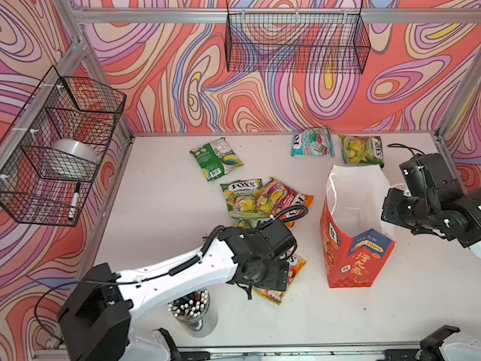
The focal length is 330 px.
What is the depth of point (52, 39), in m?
0.858
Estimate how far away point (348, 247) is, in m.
0.709
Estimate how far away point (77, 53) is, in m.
0.915
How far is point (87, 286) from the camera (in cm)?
43.9
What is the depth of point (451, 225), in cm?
47.5
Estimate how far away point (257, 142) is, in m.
1.215
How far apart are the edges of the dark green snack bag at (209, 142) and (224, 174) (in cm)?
13.9
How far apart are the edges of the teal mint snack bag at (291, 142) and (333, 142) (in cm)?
15.3
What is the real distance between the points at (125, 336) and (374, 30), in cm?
98.8
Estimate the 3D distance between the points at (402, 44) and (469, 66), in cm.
24.7
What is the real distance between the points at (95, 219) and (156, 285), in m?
0.714
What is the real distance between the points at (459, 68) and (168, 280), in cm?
109.5
